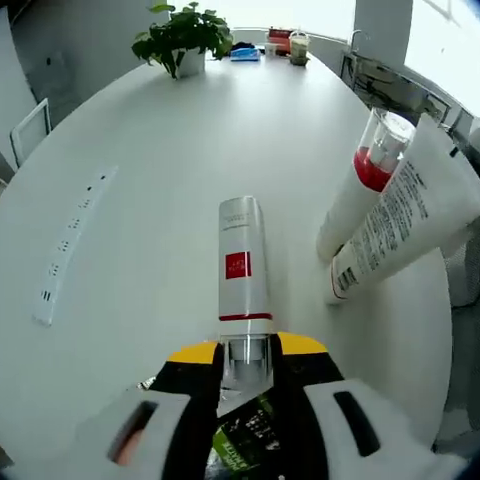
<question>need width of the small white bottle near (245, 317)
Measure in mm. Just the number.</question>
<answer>27</answer>
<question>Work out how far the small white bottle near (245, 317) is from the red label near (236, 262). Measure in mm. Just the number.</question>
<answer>32</answer>
